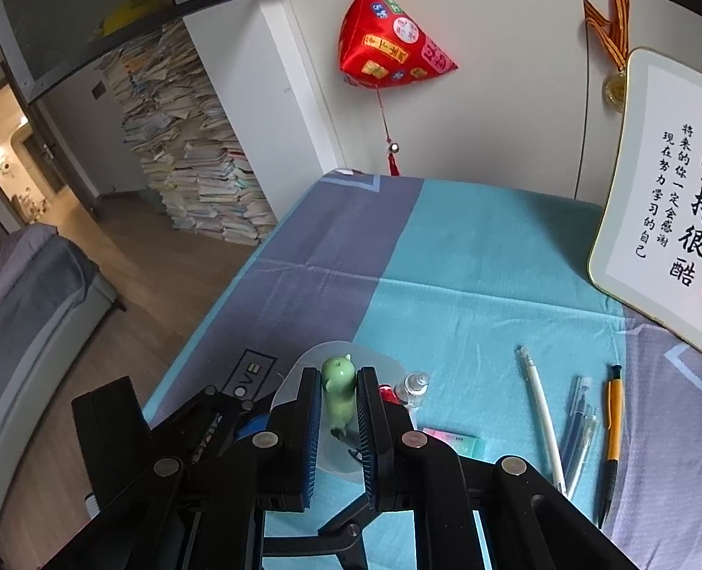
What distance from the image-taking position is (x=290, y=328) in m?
0.32

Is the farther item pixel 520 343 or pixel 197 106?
pixel 197 106

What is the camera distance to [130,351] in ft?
3.57

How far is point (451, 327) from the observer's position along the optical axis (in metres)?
0.28

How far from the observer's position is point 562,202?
0.34m

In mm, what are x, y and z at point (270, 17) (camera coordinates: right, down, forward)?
(-145, -504, 446)

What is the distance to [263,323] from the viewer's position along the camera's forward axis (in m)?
0.33

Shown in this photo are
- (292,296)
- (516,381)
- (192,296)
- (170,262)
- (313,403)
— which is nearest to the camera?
(313,403)

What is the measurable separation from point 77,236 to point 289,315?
127.08 inches

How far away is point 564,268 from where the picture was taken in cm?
27.9

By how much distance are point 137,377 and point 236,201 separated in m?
0.76

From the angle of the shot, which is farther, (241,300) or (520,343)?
(241,300)

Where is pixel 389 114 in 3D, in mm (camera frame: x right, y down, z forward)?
(78, -338, 580)

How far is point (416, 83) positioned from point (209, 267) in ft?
3.64

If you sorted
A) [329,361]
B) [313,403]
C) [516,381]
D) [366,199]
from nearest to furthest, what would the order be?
[313,403] → [329,361] → [516,381] → [366,199]

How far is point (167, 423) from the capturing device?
6.39 inches

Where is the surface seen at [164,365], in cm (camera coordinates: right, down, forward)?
(-66.3, 28.5, 100.1)

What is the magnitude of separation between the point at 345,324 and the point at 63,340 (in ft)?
4.71

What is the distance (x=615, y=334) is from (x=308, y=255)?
33.8 cm

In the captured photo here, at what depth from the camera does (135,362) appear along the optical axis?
3.412 feet

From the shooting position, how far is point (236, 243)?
4.453 ft

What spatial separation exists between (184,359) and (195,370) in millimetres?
25
